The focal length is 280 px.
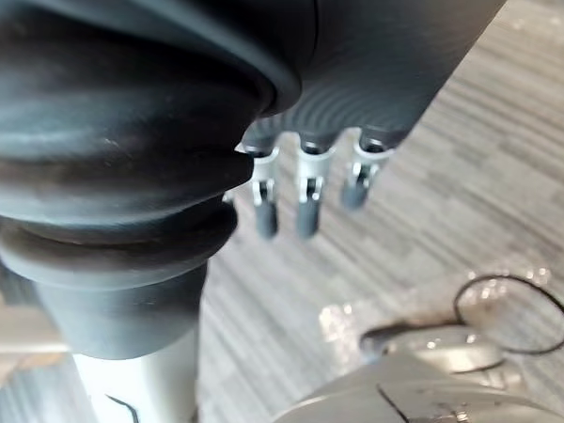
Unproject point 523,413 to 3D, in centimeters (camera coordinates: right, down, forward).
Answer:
(13.2, 11.1, 15.0)

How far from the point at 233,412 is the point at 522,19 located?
1.036 metres

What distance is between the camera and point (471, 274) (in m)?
0.521

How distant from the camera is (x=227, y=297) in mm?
719

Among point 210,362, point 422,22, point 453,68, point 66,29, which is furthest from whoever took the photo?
point 210,362

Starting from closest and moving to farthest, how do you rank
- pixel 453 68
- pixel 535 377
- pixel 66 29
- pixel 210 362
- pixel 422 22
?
1. pixel 66 29
2. pixel 422 22
3. pixel 453 68
4. pixel 535 377
5. pixel 210 362

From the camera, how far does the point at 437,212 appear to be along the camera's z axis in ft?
1.844

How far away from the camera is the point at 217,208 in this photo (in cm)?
6.9

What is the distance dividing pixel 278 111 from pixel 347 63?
2.0cm

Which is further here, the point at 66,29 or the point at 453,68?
the point at 453,68

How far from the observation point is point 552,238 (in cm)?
48.5

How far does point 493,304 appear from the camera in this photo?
0.500 m

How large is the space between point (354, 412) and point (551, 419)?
141 mm

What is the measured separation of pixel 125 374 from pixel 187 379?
0.133ft

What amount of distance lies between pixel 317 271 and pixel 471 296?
0.957 feet

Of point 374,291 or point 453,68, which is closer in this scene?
point 453,68

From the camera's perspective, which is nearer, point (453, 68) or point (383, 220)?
point (453, 68)

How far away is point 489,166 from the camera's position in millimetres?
542

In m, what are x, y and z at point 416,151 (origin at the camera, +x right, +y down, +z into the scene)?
(0.277, -0.122, 0.598)

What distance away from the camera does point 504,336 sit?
485mm

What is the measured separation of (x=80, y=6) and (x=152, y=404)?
0.485 ft

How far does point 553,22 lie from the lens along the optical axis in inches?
21.36

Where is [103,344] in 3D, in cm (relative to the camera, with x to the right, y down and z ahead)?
(-4.5, 3.4, 6.9)
